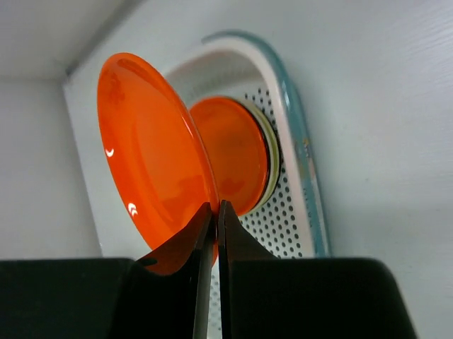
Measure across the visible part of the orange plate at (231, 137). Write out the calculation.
Physical size: about 13.3 cm
Edge pixels: (216, 96), (254, 205)
Size in the image = sqrt((254 - 216)^2 + (205 - 96)^2) = 115 px
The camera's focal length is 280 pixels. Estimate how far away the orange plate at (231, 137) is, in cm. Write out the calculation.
Distance = focal length * physical size / size in the image = 280 * 13.3 / 115 = 32.4 cm
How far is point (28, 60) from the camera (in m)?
0.653
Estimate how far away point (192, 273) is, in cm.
6.4
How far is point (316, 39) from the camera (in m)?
0.294
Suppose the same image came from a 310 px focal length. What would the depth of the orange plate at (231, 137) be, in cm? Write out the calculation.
Distance = focal length * physical size / size in the image = 310 * 13.3 / 115 = 35.9 cm
